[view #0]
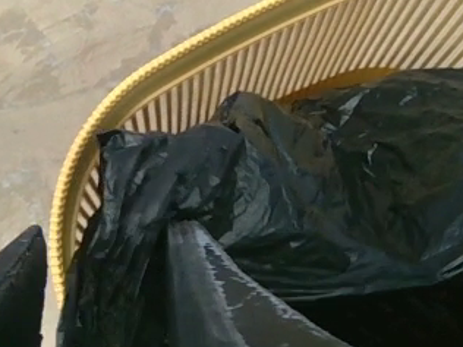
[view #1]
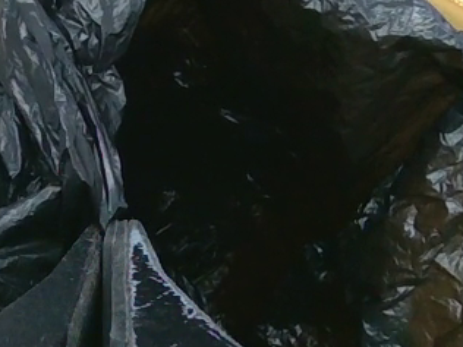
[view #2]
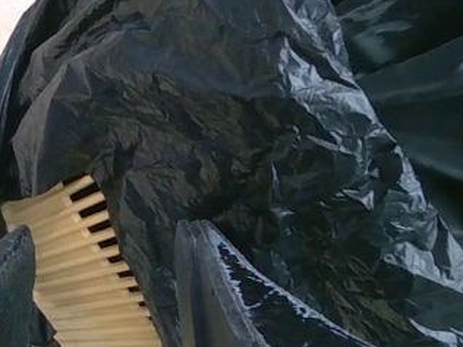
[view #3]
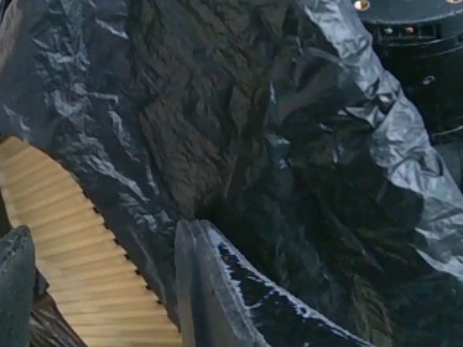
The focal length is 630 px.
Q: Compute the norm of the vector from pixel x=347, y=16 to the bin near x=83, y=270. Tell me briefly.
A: Looks like 97 mm.
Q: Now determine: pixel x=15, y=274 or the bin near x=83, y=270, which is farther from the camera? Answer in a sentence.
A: It would be the bin near x=83, y=270.
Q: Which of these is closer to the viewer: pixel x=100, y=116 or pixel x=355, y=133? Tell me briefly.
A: Closer: pixel x=355, y=133
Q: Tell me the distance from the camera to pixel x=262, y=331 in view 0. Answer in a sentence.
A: It's roughly 91 mm from the lens.
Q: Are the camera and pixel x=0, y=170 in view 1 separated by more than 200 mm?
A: no
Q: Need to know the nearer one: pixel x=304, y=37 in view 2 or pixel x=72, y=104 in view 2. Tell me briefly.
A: Looks like pixel x=304, y=37 in view 2.
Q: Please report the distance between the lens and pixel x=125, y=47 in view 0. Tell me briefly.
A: Somewhere near 558 mm.
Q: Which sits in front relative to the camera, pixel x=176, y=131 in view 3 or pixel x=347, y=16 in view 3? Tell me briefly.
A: Pixel x=347, y=16 in view 3.
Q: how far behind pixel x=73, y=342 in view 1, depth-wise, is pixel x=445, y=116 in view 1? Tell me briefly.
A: Around 175 mm deeper.
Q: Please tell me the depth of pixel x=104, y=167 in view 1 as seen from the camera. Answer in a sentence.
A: It's about 144 mm away.
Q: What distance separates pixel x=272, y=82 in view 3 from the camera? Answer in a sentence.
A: The camera is 115 mm from pixel x=272, y=82 in view 3.
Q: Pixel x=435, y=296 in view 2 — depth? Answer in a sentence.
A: The camera is 120 mm from pixel x=435, y=296 in view 2.
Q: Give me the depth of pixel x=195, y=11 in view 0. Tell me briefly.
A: Around 575 mm.
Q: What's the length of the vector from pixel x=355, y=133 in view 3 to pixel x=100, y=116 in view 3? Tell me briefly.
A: Best guess: 56 mm.
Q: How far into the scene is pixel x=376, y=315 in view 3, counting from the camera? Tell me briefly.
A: About 125 mm from the camera.
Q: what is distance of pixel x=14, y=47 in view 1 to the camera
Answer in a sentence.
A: I'd estimate 153 mm.
